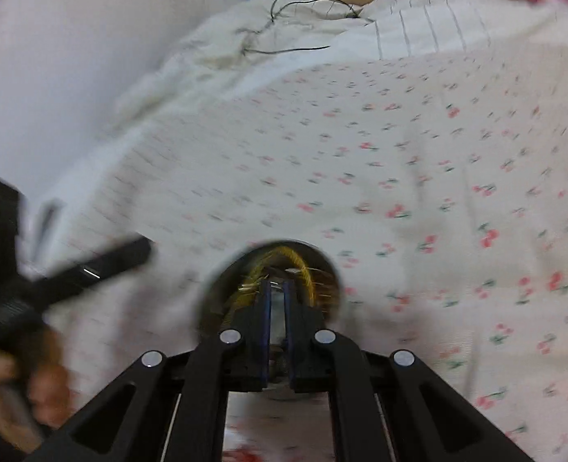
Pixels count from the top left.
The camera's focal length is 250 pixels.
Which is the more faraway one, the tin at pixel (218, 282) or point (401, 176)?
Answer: point (401, 176)
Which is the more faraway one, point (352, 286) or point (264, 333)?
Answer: point (352, 286)
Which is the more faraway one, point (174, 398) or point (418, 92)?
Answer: point (418, 92)
